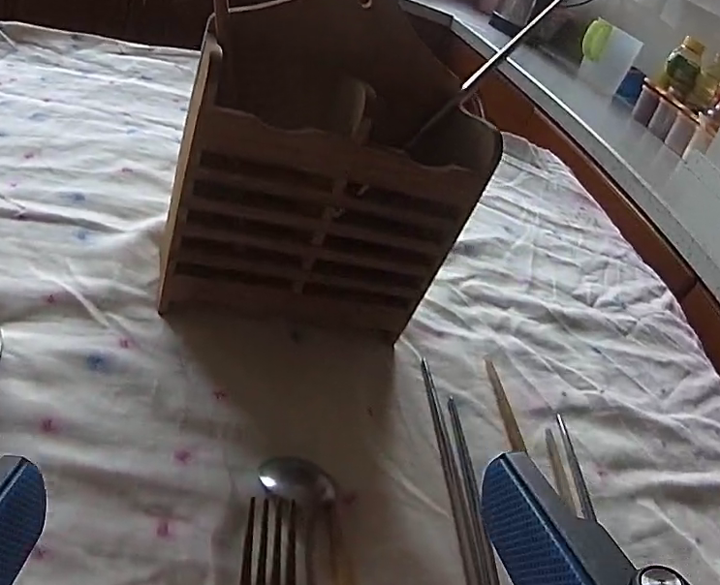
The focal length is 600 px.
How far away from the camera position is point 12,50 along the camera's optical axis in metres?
0.472

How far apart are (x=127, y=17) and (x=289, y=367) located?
45.29 inches

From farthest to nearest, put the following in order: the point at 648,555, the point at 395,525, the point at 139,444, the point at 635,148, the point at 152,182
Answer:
1. the point at 635,148
2. the point at 152,182
3. the point at 648,555
4. the point at 395,525
5. the point at 139,444

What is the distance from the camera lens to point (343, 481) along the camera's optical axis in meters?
0.264

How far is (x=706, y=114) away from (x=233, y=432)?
4.098ft

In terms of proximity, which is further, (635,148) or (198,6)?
(198,6)

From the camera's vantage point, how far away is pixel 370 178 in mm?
276

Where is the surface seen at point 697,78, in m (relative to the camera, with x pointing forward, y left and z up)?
(1.187, -0.815, 0.490)

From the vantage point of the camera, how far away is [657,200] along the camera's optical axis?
0.695m

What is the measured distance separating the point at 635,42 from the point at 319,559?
4.552ft

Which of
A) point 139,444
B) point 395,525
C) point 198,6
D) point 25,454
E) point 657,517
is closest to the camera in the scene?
point 25,454

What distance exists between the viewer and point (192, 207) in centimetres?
26.6

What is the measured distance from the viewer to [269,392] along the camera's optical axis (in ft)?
0.942

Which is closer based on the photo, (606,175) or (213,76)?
(213,76)

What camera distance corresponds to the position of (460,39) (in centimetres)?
123.8

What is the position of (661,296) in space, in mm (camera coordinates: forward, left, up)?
(580, -323, -4)

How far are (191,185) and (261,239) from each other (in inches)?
1.78

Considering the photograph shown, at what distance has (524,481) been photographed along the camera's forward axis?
10.7cm

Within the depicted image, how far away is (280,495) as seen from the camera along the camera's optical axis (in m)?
0.244

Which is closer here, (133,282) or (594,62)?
(133,282)

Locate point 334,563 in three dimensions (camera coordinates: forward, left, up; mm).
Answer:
(228, 7, -111)

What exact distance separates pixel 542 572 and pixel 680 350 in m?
0.492

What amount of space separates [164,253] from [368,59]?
14.8cm
